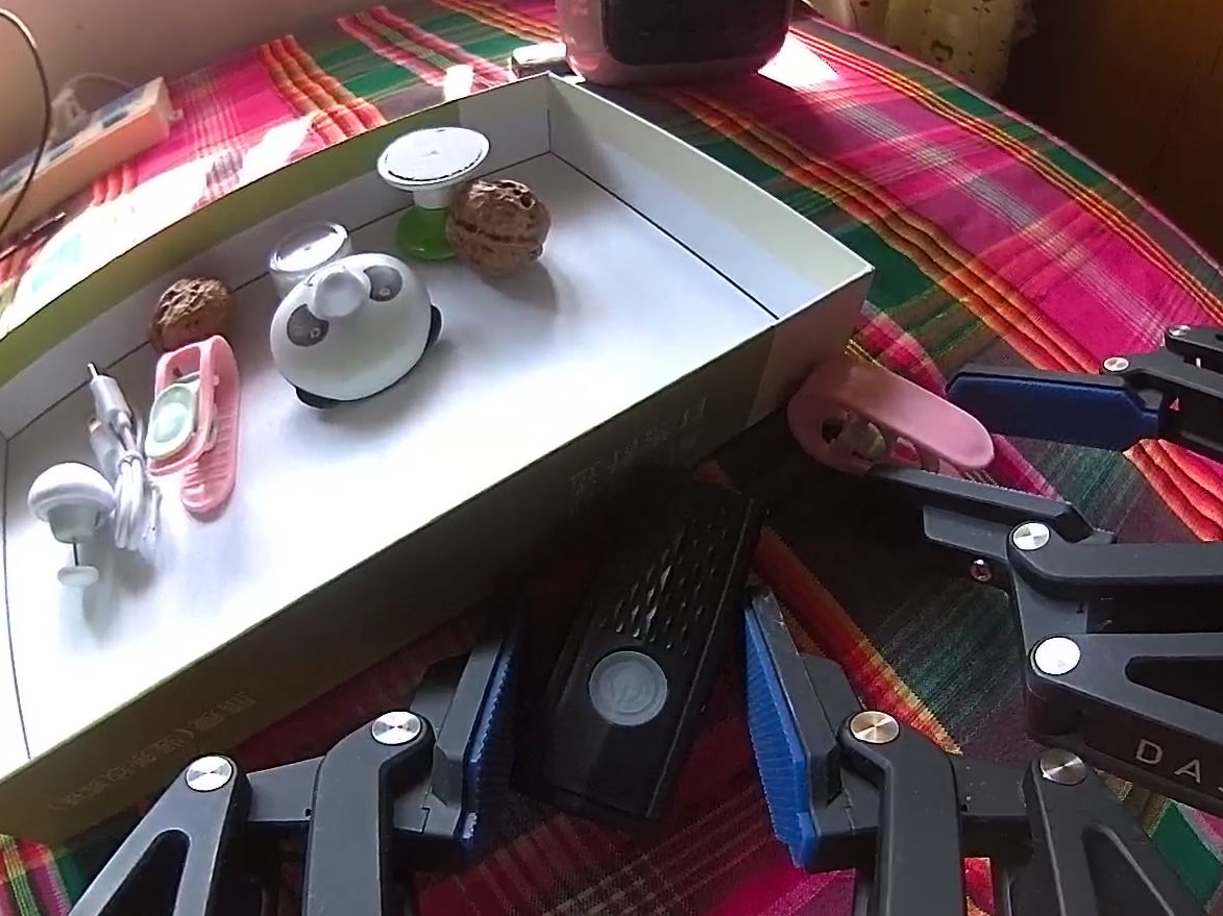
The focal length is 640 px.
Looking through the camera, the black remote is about 10 centimetres away.
